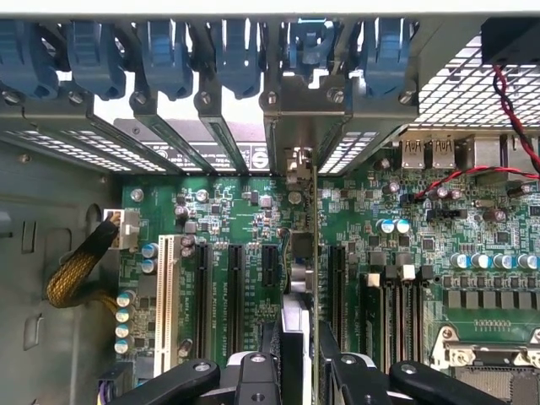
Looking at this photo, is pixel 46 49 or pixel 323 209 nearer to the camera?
pixel 46 49

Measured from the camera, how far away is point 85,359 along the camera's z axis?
7.30 inches

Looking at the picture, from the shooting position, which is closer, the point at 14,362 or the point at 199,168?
the point at 14,362

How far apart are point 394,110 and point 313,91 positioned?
0.026 metres

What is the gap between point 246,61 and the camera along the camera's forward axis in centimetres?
8.9

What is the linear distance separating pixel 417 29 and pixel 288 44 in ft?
0.115

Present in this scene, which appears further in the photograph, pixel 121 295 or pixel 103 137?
pixel 121 295

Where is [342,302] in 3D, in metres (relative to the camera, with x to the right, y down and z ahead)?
(0.044, 0.058, 0.201)

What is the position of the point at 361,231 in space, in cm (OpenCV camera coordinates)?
(5.8, 1.6, 20.8)

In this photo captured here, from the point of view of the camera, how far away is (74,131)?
11.8 cm

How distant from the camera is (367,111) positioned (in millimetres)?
101

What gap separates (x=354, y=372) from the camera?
0.099 metres

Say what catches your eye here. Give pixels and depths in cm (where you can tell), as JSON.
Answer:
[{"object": "gpu", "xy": [305, 279]}, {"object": "motherboard", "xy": [245, 212], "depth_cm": 21.1}]

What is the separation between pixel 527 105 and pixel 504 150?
0.041 meters

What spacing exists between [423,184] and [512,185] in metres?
0.051

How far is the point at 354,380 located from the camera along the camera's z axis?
0.095m

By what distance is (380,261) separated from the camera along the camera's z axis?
203 mm

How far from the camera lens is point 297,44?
95 millimetres
